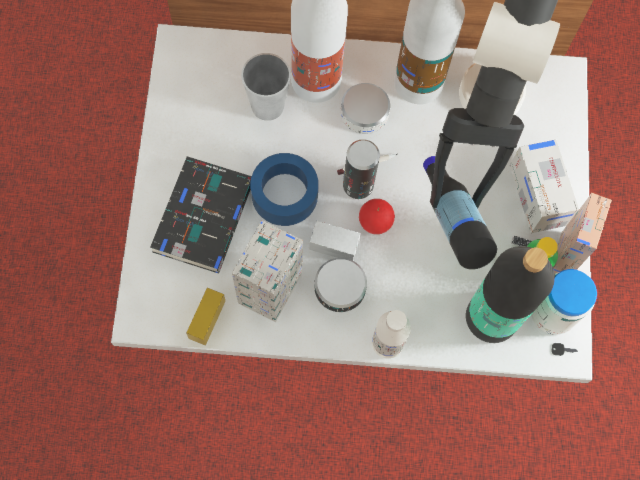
Quick one: depth of the box @ (582, 233)?
Answer:
1.47 metres.
Let me know the depth of the bottle @ (462, 222).
Answer:
1.43 metres.
What is the distance between the camera and the book @ (202, 214)?
Answer:
1.63 metres.
